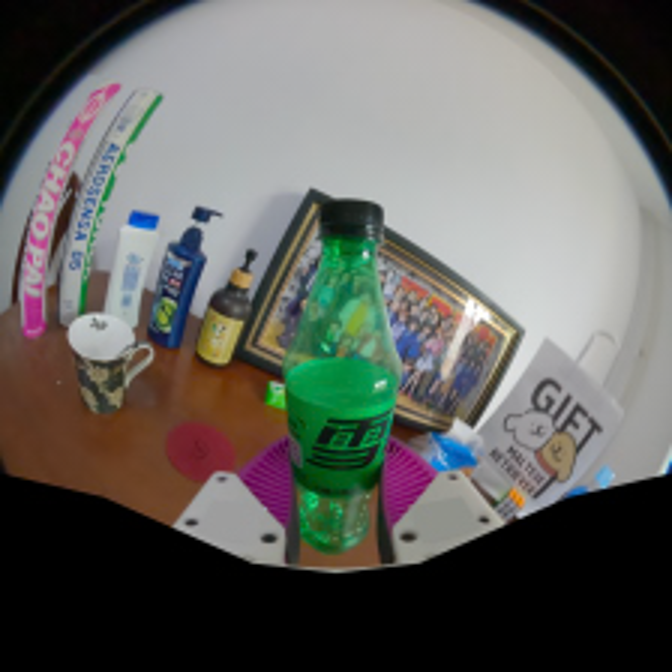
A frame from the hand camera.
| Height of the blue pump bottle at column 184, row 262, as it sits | 0.195 meters |
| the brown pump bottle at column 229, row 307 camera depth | 0.387 meters |
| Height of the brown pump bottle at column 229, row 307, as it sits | 0.160 meters |
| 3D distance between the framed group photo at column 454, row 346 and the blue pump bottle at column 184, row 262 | 0.561 meters |
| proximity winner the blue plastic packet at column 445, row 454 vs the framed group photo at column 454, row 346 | the blue plastic packet |
